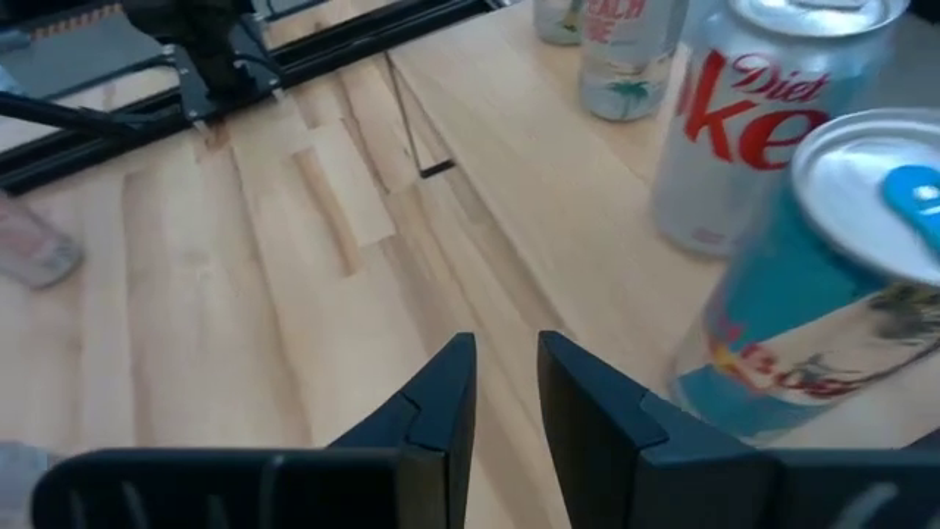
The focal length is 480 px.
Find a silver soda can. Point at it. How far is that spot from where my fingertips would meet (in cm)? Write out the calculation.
Where the fingertips would meet: pixel (513, 349), depth ~ 10.9 cm
Silver soda can: pixel (632, 28), depth ~ 25.9 cm
Forward = object depth - fingertip depth = 25.9 - 10.9 = 15.0 cm
Right of the fingertips ~ 8.0 cm
Down from the fingertips ~ -14.9 cm
Distance = sqrt(forward**2 + right**2 + down**2) = sqrt(15.0**2 + 8.0**2 + (-14.9)**2) = 22.6 cm
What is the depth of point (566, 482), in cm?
9.1
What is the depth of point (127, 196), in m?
0.57
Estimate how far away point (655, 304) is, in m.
0.24
